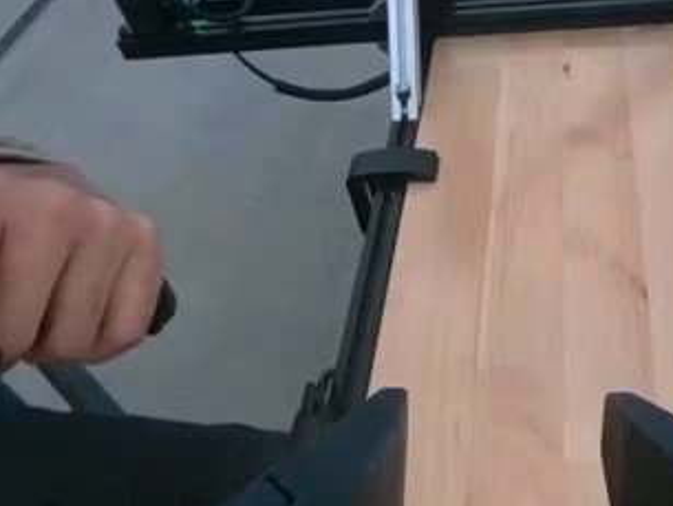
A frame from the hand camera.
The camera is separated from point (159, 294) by 11.5in.
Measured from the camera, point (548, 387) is 14.1in away.
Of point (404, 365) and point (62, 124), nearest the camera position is point (404, 365).
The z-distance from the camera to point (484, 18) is 23.2in.
